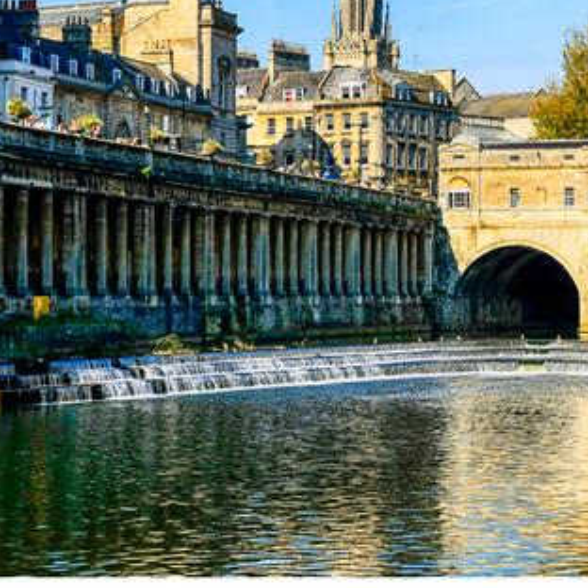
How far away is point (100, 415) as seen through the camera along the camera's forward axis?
44.9 meters

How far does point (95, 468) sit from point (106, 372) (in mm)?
17977

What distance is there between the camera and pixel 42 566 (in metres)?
24.6

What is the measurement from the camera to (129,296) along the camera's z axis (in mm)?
69251

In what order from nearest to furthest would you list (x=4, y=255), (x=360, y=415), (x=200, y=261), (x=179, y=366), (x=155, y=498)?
(x=155, y=498) → (x=360, y=415) → (x=179, y=366) → (x=4, y=255) → (x=200, y=261)

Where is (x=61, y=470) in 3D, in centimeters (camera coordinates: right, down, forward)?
(-426, 322, 3413)

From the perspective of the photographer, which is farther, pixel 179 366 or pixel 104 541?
pixel 179 366

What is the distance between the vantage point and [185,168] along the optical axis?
7542 cm

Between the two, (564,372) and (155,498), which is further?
(564,372)

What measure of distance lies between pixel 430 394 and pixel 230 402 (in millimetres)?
6690

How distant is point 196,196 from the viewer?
252 feet

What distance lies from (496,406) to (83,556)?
82.4 ft

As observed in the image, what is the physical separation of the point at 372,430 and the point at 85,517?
1393 cm

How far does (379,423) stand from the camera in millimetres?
43648

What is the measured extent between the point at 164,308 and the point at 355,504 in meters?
42.3

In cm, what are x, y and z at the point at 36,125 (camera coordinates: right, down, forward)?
(-901, -591, 6435)

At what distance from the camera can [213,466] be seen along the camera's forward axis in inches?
1368

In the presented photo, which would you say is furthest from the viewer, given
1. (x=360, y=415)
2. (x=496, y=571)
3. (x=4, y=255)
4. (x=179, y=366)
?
(x=4, y=255)

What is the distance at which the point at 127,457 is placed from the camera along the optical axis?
36.2 meters

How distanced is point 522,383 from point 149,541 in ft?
110

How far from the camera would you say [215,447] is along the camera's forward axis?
38.0 metres

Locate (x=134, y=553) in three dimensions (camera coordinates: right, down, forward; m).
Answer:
(-2.18, 3.55, 25.55)

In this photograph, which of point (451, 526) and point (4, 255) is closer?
point (451, 526)
